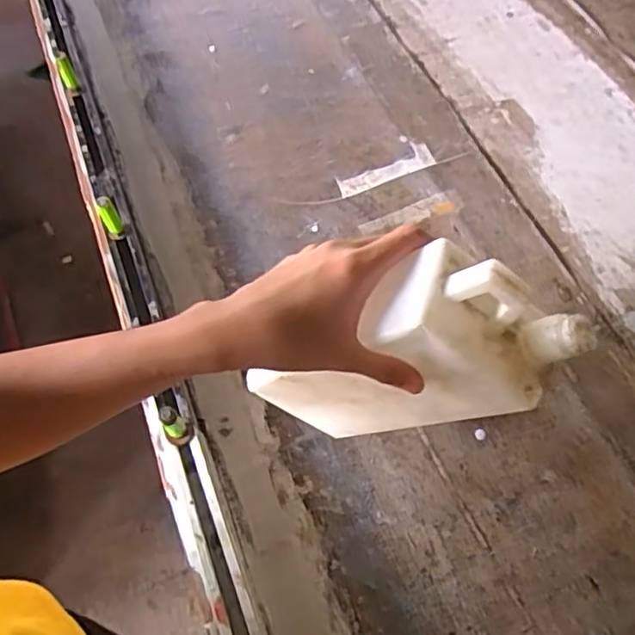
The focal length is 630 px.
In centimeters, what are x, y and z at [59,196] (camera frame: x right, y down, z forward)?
(-65.7, -30.8, 160.7)

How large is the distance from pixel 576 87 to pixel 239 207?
0.400 metres

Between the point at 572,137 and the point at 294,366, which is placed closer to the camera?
the point at 294,366

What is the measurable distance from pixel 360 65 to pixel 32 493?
44.46 inches

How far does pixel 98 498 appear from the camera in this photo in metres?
1.341

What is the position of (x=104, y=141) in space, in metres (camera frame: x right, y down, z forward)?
(-0.227, -0.187, 0.671)

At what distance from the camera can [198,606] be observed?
1198 millimetres

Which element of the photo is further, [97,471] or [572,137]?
[97,471]

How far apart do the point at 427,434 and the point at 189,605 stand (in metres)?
0.891

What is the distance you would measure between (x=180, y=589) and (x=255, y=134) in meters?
0.927

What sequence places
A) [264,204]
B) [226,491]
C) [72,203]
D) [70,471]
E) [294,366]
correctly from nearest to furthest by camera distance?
1. [294,366]
2. [226,491]
3. [264,204]
4. [70,471]
5. [72,203]

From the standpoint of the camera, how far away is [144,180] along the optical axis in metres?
0.677

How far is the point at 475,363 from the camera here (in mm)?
326

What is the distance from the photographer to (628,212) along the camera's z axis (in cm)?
61.3

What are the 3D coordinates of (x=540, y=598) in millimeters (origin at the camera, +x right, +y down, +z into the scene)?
(160, 201, 451)

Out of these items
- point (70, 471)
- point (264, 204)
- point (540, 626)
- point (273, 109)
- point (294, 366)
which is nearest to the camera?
point (294, 366)

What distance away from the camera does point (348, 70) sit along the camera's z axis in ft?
2.410

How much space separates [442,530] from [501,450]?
0.081m

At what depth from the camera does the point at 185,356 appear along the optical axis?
326 mm

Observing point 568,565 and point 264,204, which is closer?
point 568,565

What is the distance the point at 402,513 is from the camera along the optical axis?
0.486m

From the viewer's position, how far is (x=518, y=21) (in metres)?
0.764

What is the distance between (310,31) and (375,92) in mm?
139
